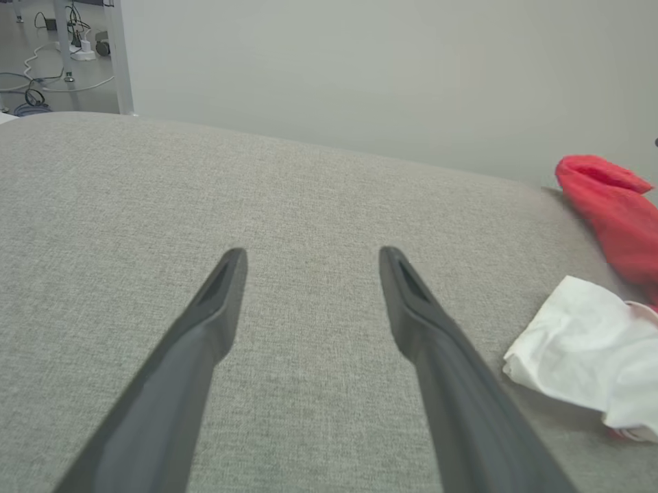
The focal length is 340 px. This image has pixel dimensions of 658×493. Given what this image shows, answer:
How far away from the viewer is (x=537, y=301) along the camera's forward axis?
255 millimetres

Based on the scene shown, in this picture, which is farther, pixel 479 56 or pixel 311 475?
pixel 479 56

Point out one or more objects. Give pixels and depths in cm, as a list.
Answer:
- garment (635, 233): 30.1 cm

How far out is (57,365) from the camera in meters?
0.15

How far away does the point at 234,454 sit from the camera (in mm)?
144

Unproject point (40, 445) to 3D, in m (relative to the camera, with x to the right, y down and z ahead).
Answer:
(-0.120, 0.084, 0.127)

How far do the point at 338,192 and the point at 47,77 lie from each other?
1564 millimetres

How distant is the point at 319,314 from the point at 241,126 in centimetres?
51.4

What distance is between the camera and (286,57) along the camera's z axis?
536 millimetres

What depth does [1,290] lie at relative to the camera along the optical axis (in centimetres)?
16.6

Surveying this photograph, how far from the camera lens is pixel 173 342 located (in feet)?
0.23

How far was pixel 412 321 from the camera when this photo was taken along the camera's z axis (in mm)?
81

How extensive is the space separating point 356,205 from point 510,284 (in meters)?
0.13

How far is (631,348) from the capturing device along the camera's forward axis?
192mm

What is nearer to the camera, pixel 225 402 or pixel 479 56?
pixel 225 402

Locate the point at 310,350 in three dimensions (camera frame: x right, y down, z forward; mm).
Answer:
(-11, 57, 186)

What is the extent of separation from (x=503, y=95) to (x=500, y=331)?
0.51 metres

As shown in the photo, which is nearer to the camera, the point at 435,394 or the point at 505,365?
the point at 435,394
